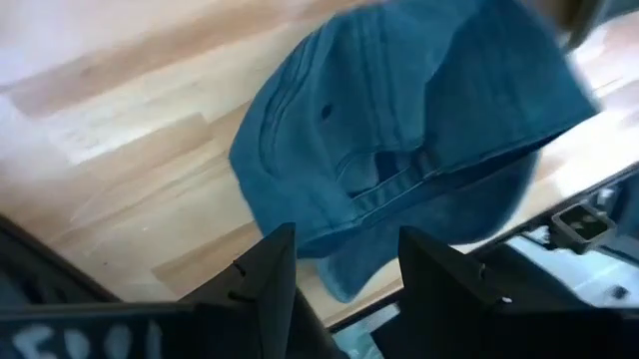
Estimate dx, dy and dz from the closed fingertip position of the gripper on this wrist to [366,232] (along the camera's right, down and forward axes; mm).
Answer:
(30, 25, 179)

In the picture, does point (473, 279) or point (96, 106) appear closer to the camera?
point (473, 279)

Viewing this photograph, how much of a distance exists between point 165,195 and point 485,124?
214 millimetres

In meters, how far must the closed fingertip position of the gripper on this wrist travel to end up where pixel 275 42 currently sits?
0.12

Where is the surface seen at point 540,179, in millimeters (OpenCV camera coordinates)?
(247, -4, 362)

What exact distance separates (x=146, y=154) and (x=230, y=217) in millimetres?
74

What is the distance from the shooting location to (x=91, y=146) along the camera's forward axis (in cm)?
17.5

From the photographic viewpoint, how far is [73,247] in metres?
0.21

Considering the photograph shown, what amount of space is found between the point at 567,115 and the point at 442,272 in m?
0.18

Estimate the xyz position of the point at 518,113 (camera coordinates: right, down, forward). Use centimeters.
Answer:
(12.3, -4.4, 20.1)

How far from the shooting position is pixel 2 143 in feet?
0.52

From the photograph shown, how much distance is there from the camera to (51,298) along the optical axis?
0.19 metres

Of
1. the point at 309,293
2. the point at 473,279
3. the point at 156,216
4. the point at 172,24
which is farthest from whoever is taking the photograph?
the point at 309,293

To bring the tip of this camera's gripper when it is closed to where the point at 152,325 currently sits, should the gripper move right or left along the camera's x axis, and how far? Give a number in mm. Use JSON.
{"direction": "left", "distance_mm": 29}

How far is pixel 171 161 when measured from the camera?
0.20m

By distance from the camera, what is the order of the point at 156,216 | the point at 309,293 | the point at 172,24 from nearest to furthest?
the point at 172,24 < the point at 156,216 < the point at 309,293

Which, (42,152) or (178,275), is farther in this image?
(178,275)

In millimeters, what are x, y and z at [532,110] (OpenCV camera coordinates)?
(130, -45, 197)

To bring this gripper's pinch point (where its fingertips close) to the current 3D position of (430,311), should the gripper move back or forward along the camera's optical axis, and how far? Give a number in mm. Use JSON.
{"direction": "back", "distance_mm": 27}

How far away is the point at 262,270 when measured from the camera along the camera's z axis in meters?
0.07

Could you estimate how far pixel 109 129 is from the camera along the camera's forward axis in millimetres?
173

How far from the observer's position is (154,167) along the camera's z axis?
0.20m

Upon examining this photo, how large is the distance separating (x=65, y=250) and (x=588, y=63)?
1.415 ft

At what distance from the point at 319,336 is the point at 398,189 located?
5.34 inches

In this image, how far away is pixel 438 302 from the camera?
78mm

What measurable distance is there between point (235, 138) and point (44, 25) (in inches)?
3.76
